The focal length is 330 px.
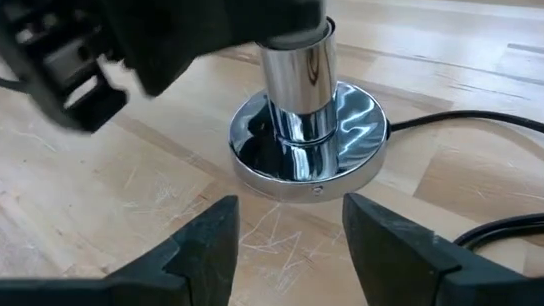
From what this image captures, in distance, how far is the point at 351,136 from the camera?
0.19 meters

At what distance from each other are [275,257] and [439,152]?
11.6 cm

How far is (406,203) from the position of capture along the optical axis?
0.577 feet

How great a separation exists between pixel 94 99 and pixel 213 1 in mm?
64

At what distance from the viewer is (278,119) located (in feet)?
0.61

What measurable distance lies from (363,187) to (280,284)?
0.236 feet

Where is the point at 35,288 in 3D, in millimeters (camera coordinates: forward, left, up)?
(35, 26, -15)

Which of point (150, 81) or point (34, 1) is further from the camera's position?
point (150, 81)

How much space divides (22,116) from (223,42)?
0.905 feet

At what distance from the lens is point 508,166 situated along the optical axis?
0.595ft

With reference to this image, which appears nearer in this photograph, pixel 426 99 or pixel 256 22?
pixel 256 22

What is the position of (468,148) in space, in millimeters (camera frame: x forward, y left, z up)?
(195, -117, 3)

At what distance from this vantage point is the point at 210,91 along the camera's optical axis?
281 mm

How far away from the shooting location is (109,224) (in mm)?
198

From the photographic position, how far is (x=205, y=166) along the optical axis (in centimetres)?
21.9

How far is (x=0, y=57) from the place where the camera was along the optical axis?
0.351 ft

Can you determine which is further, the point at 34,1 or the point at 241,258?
the point at 241,258

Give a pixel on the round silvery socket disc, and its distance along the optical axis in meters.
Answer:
(307, 149), 0.189 meters

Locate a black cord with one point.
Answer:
(484,114)
